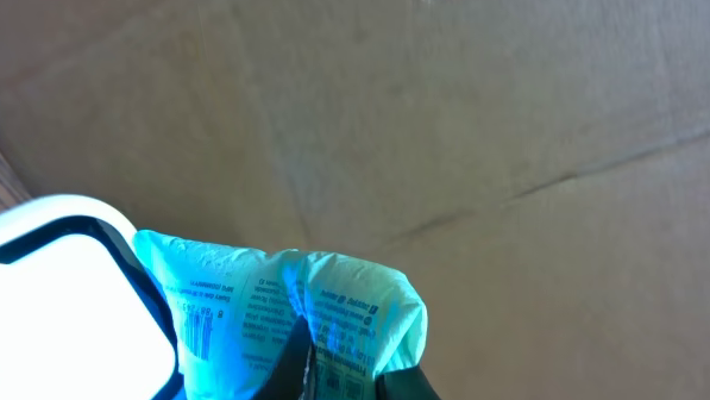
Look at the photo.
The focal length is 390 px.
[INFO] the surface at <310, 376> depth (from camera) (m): 0.069
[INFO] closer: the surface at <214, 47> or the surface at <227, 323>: surface at <227, 323>
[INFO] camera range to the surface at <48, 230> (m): 0.114
